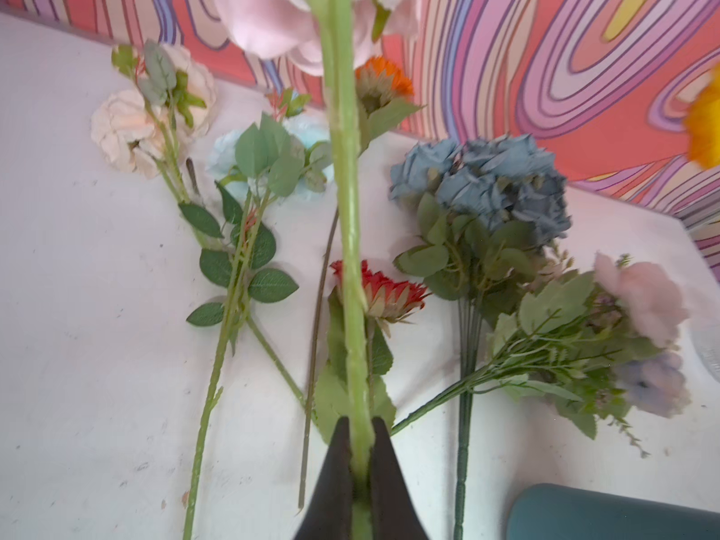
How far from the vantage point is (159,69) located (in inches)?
10.83

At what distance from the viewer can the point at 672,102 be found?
1.478ft

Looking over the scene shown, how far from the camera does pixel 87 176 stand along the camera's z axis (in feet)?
0.898

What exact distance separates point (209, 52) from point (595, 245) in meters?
0.623

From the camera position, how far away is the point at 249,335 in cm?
25.8

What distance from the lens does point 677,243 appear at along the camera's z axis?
0.568m

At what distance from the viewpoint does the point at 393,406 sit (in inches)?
10.35

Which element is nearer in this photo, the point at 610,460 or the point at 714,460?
the point at 610,460

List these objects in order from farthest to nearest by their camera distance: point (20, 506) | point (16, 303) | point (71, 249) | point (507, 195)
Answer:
point (507, 195)
point (71, 249)
point (16, 303)
point (20, 506)

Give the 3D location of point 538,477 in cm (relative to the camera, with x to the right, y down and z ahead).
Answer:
(16.6, 18.0, 28.5)

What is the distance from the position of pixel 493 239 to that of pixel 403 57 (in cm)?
26.4

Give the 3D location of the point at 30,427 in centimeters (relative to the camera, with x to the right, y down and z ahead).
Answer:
(-21.0, 9.4, 19.2)

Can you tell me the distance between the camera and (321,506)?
6.2 centimetres

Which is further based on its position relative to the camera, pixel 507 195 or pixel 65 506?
pixel 507 195

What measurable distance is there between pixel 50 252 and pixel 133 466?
0.170m

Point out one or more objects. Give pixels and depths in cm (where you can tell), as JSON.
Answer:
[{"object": "pale green stem", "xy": [347, 187]}, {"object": "red sunflower", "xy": [385, 291], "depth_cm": 24.4}, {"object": "orange sunflower", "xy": [383, 84], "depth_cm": 38.9}, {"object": "cream peony spray", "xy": [128, 127], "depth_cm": 26.1}, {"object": "pink peony", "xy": [279, 28]}]

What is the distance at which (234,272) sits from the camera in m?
0.250

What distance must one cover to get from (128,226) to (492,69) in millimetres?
471
